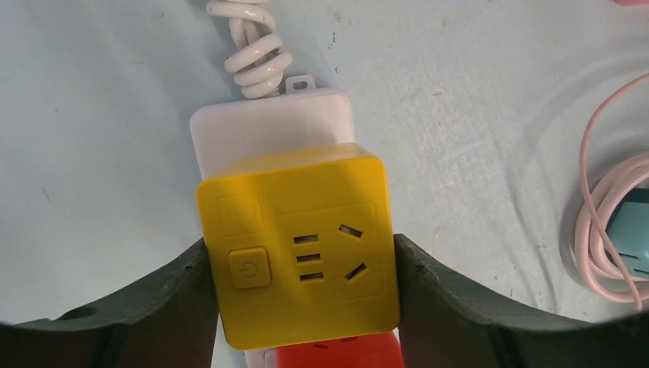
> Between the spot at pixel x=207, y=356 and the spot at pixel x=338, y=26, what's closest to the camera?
The spot at pixel x=207, y=356.
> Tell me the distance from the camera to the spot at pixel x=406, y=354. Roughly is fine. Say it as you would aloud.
Twelve centimetres.
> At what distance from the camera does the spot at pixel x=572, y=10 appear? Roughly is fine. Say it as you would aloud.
Twenty-one centimetres.
